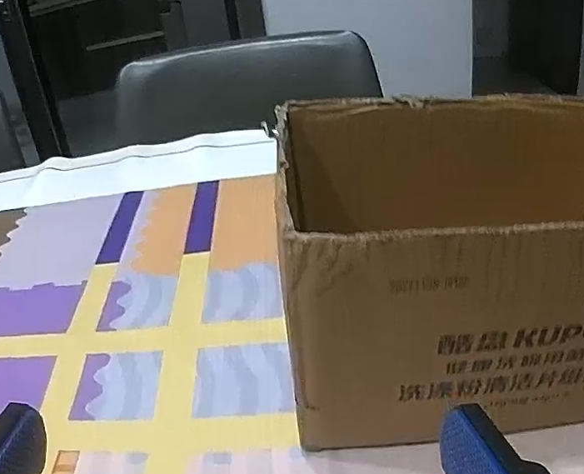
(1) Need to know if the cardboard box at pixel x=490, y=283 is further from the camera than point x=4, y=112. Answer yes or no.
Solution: no
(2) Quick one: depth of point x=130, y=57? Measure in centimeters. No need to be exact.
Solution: 316cm, roughly.
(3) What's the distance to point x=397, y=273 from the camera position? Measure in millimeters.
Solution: Point x=397, y=273 sits about 198mm away.
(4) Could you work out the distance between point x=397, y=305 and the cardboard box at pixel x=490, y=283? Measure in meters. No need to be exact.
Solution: About 0.04m.
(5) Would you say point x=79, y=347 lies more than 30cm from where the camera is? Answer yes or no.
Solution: yes
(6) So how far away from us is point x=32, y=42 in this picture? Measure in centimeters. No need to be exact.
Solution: I'd estimate 138cm.
